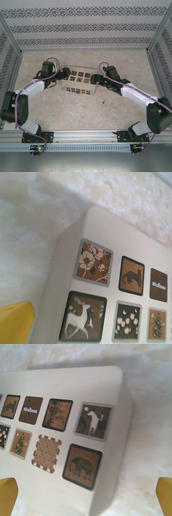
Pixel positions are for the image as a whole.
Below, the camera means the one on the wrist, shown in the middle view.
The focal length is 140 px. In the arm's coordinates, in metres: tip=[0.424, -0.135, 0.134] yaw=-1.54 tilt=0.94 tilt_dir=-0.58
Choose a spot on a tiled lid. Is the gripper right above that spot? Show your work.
Tiled lid: at (109, 289)
Spot straight below the gripper: (79, 307)
Gap right in the image ≈ 0.032 m
Gap up in the image ≈ 0.016 m
Image right, in the arm's axes = (cos(yaw), sin(yaw)) = (cos(-1.54), sin(-1.54)) = (0.031, -1.000)
Image up, in the arm's axes = (-sin(yaw), cos(yaw)) = (1.000, 0.031)
Move = gap right · image right + gap up · image up = 0.032 · (0.031, -1.000) + 0.016 · (1.000, 0.031) = (0.017, -0.032) m
Target = tip + move = (0.424, -0.135) + (0.017, -0.032) = (0.441, -0.167) m
Length of the move = √(0.017² + (-0.032)²) = 0.036 m
Lined up (within 0.02 m)? 0.036 ≥ 0.02, so no
